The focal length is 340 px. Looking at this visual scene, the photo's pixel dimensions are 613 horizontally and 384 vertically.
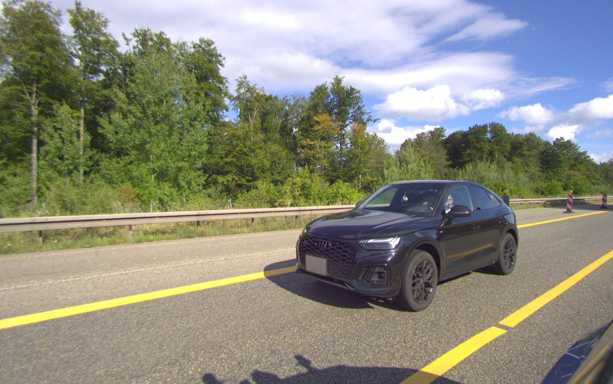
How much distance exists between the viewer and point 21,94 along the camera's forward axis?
4501 centimetres

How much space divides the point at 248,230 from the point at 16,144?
56.4 metres

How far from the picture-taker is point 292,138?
250 feet

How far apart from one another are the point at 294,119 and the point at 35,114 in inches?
1822

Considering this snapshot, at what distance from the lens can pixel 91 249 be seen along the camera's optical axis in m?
7.74

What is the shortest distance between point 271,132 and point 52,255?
223 feet

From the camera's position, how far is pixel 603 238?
33.4 ft

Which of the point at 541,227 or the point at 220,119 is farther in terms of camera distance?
the point at 220,119

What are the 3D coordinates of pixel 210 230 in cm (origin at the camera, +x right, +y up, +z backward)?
(-301, -115, -1055)

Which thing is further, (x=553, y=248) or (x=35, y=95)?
(x=35, y=95)

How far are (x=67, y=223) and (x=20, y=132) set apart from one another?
4710 centimetres

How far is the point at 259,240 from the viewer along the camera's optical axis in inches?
365

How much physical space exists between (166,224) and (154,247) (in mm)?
3158

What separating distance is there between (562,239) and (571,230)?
2902 mm

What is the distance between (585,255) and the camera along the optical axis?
24.6 feet

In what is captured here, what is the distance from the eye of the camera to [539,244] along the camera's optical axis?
29.6 ft

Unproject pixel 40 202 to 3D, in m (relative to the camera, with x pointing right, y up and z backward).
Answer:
(-7.44, -0.29, -9.40)

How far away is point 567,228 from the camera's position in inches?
503

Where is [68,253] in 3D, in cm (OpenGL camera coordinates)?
(-519, -128, -734)

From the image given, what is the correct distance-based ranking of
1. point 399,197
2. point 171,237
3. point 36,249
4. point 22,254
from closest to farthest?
point 399,197
point 22,254
point 36,249
point 171,237

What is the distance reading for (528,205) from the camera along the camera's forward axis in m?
27.0

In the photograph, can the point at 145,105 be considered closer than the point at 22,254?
No

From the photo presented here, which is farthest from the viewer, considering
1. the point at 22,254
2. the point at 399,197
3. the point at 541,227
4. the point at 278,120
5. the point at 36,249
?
the point at 278,120
